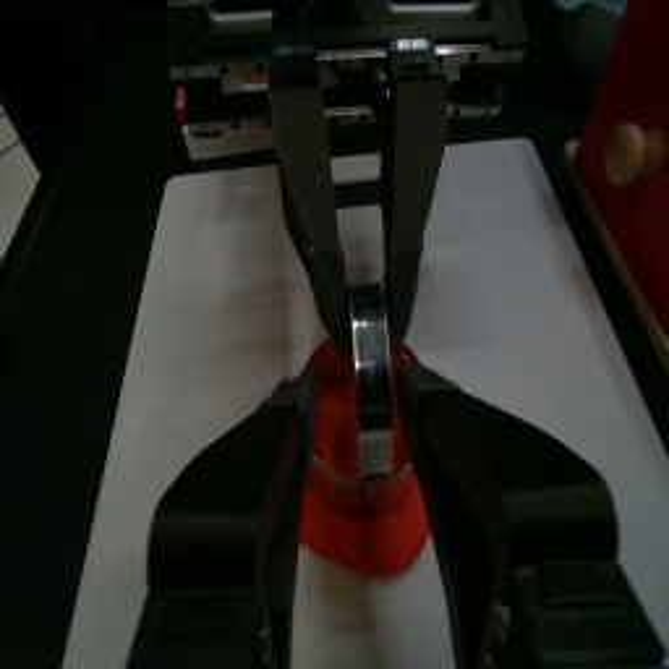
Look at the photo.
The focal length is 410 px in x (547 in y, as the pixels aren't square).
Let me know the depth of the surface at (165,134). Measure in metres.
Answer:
0.349 metres
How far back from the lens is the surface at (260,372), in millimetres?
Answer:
230 millimetres
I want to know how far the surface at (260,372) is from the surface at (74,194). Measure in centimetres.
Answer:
20.7 centimetres
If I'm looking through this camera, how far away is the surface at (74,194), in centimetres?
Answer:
31.6 centimetres
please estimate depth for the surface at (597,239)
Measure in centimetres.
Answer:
26.3 centimetres
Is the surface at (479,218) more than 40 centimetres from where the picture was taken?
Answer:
no
